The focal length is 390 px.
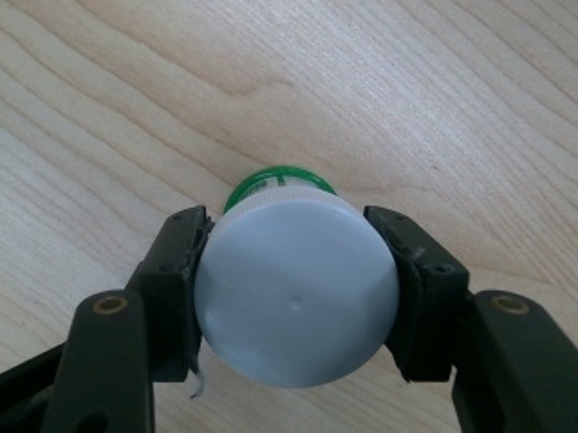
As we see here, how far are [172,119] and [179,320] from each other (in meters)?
0.068

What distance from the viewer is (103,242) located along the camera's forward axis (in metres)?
0.125

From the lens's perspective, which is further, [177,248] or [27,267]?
[27,267]

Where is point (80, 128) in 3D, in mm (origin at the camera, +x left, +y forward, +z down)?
(64, 116, -27)

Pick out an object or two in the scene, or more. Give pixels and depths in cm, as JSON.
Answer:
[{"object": "small green-bodied bottle", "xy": [293, 302], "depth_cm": 7.3}]

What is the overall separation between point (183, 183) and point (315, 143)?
0.043 m

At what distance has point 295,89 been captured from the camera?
11.7cm

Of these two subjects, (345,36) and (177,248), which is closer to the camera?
(177,248)

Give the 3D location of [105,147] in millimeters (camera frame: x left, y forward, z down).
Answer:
(57, 117, -22)

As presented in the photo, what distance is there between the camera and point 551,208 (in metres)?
0.131

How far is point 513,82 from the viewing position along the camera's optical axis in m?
0.120

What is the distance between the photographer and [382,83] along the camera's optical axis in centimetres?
11.8

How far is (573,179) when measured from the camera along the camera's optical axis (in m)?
0.129

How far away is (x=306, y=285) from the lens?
0.073 metres

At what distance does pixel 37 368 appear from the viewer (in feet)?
0.198

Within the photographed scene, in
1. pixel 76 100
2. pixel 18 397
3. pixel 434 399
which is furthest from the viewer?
pixel 434 399

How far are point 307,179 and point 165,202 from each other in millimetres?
46

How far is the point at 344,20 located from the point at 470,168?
0.193 ft
